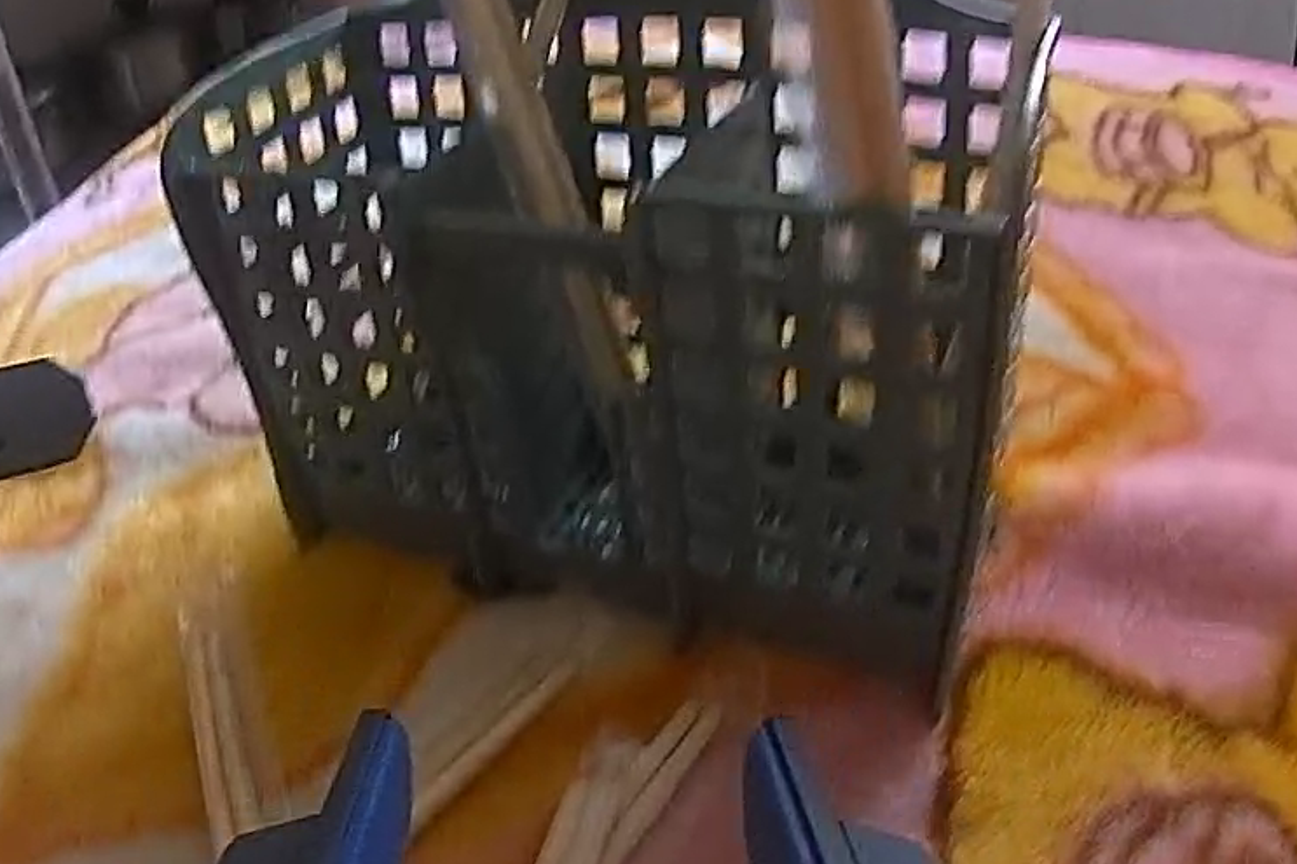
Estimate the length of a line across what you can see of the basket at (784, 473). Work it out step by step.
Physical size ≈ 13.3 cm
Edges: (531, 588), (629, 18)
Size in the image = sqrt((629 - 531)^2 + (588 - 18)^2) = 578 px
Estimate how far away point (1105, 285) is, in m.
0.320
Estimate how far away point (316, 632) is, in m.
0.253
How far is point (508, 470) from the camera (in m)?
0.233
